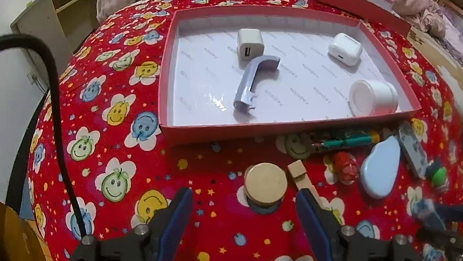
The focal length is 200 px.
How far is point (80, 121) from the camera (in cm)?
15.5
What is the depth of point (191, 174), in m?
0.146
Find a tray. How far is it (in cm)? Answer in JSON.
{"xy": [305, 95], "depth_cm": 18.3}
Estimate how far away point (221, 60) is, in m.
0.197
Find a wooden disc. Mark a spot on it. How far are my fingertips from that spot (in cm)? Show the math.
Where the fingertips would meet: pixel (242, 191), depth ≈ 13.1 cm
Wooden disc: pixel (266, 180), depth ≈ 13.7 cm
Forward = object depth - fingertip depth = 13.7 - 13.1 = 0.6 cm
Right of the fingertips ≈ 1.7 cm
Down from the fingertips ≈ -0.6 cm
Straight-line distance = sqrt(forward^2 + right^2 + down^2) = sqrt(0.6^2 + 1.7^2 + (-0.6)^2) = 1.9 cm
